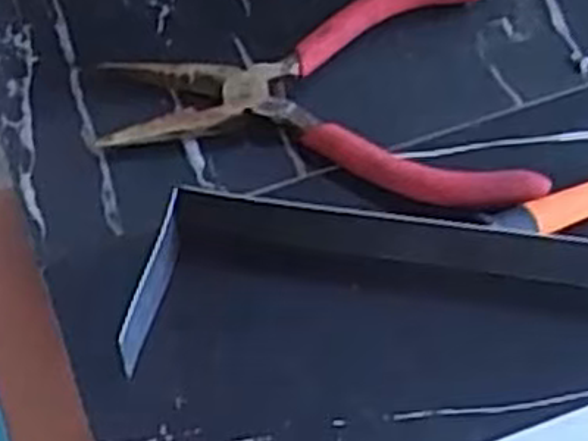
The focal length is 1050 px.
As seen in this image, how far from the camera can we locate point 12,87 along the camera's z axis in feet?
1.23

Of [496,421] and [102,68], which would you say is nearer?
[496,421]

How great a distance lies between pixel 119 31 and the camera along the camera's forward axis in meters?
0.39

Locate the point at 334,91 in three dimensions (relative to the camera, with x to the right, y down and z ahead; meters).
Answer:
(0.014, -0.045, 0.373)

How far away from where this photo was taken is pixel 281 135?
36.6 centimetres

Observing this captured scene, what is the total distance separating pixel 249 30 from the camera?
1.285ft

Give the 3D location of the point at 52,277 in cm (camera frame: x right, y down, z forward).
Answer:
(-7.8, 1.8, 33.6)

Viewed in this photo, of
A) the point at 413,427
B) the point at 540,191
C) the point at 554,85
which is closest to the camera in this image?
the point at 413,427

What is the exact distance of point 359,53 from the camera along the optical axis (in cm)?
38.6

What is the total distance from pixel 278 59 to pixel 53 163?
0.287ft

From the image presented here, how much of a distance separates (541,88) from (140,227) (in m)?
0.15

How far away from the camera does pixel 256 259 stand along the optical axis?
35.6 centimetres

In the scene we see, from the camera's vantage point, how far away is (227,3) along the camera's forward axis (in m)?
0.40

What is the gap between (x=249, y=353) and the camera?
0.33m

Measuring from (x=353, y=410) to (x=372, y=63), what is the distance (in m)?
0.13

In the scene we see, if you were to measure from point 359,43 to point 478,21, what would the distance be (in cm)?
4.7

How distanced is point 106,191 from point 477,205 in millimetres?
123

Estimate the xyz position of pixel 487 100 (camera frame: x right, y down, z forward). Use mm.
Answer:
(69, -43, 378)

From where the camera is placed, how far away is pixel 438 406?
0.32 m

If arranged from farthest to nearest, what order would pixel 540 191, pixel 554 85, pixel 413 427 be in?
pixel 554 85
pixel 540 191
pixel 413 427

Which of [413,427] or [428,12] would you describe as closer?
[413,427]

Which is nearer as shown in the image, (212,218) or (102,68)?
(212,218)
